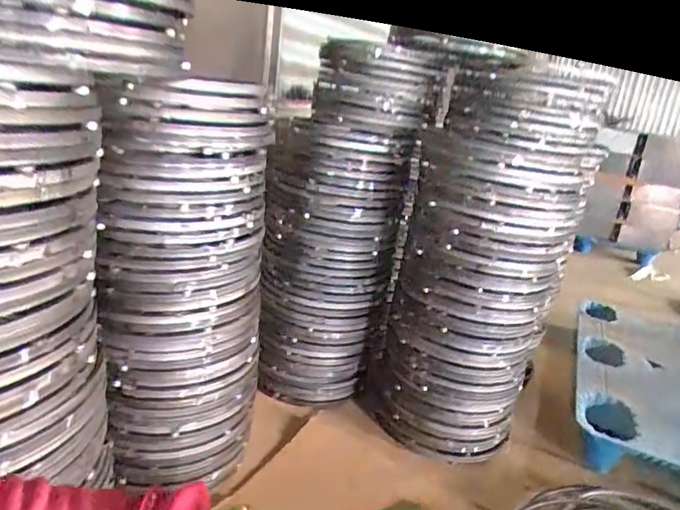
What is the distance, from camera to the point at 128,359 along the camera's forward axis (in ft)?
3.251

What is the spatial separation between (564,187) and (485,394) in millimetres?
561

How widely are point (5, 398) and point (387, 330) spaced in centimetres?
102.6

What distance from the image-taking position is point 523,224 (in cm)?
114.6

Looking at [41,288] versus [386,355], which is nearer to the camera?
[41,288]

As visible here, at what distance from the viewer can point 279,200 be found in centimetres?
144.0

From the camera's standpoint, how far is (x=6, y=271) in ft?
1.839

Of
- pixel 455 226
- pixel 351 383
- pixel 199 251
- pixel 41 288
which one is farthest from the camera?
pixel 351 383

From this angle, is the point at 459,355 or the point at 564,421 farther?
the point at 564,421

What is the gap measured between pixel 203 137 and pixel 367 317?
0.773 m

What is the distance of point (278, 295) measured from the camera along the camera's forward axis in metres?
1.482

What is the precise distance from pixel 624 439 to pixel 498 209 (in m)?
0.769

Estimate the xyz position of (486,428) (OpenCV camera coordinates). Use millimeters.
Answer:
(397, 468, 1340)

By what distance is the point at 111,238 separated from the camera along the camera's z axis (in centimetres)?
92.6

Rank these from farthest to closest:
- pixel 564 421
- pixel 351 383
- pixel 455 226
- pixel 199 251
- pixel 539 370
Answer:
pixel 539 370 > pixel 564 421 > pixel 351 383 > pixel 455 226 > pixel 199 251

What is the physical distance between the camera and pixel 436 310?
1.282 metres

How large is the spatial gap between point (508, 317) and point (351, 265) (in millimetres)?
454

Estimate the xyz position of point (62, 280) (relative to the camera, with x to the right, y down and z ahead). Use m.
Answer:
(-0.361, 0.033, 0.644)

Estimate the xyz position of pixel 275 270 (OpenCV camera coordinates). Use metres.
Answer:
(-0.191, 0.048, 1.473)

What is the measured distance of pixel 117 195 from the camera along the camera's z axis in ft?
3.001

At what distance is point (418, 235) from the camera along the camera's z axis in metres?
1.268

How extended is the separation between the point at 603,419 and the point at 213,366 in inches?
43.73

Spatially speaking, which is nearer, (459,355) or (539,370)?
(459,355)
